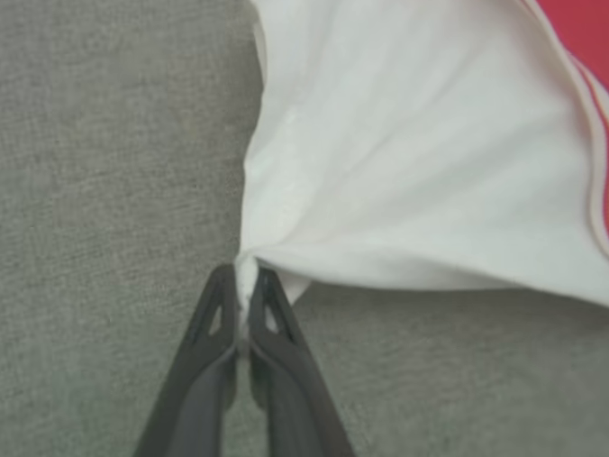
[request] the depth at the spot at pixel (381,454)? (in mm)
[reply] approximately 129 mm
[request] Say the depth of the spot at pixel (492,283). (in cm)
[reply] approximately 14.0 cm
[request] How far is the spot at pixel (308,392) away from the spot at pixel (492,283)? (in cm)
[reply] approximately 8.8 cm
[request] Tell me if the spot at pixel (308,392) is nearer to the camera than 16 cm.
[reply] yes
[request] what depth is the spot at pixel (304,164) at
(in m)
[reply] approximately 0.134 m
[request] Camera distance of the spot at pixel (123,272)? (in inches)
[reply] approximately 4.9 in
